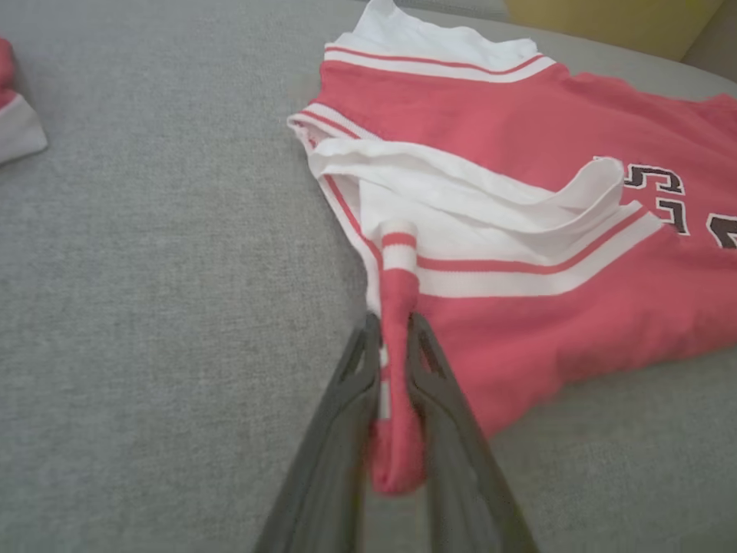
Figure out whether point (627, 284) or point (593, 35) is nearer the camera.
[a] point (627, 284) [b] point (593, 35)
a
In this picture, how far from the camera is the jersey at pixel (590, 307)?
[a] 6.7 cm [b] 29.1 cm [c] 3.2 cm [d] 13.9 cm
d
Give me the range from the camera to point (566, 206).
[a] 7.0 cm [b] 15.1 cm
b
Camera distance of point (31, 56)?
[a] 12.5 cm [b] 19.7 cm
b
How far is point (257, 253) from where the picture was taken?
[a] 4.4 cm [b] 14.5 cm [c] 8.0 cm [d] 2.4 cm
b
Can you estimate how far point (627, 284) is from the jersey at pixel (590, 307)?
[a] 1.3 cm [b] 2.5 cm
b
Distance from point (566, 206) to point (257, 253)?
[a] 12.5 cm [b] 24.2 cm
a
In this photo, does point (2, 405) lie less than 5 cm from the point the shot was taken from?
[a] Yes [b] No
b
